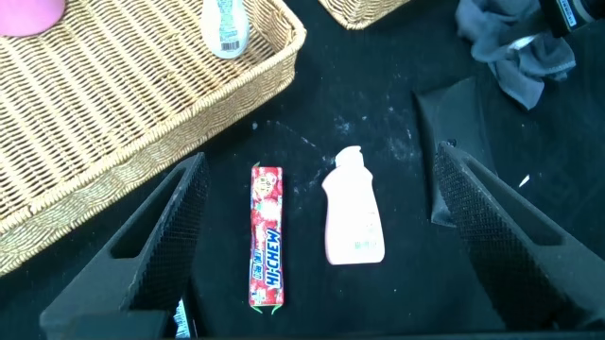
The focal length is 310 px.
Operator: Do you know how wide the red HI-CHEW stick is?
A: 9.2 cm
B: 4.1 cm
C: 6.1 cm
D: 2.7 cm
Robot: D
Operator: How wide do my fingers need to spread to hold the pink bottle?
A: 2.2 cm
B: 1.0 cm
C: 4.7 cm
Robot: C
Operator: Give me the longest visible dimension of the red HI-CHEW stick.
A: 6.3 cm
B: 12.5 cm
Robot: B
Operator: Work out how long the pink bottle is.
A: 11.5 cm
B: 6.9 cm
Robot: A
